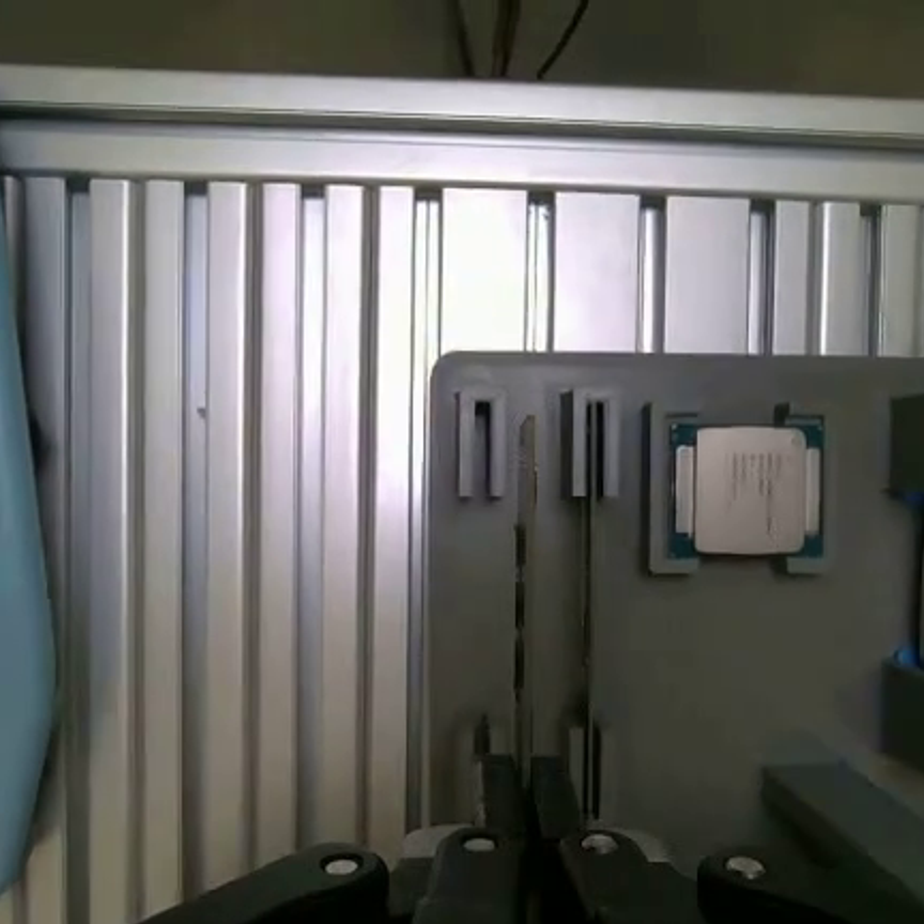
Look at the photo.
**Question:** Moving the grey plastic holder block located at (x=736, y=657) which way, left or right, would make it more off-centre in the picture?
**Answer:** Right

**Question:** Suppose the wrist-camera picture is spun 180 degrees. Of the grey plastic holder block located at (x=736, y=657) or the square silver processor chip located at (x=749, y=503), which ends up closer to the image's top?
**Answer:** The grey plastic holder block

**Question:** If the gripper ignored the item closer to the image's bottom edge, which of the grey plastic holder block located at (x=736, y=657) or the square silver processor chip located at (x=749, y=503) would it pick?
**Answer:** The square silver processor chip

